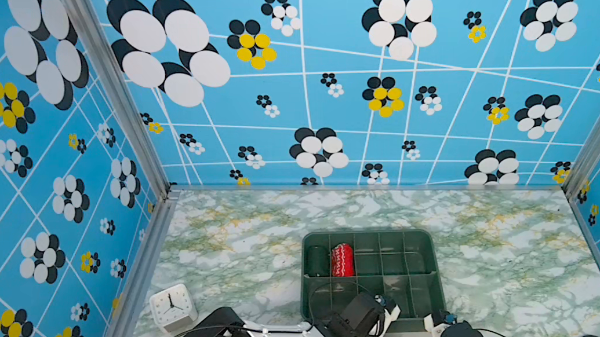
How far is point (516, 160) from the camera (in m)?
1.192
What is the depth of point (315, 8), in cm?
89.3
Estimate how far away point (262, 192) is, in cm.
121.7
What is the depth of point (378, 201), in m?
1.192
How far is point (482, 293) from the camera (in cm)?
101.1
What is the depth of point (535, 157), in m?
1.185
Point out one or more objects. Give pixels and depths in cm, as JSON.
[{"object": "dark green roll in tray", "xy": [317, 258], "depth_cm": 100.7}, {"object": "red soda can", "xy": [343, 256], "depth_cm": 100.6}]
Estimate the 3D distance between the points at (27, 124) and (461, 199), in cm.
100.3
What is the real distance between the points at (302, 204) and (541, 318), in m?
0.662
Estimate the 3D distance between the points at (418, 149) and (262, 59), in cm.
47.0
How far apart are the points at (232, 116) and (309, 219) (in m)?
0.331
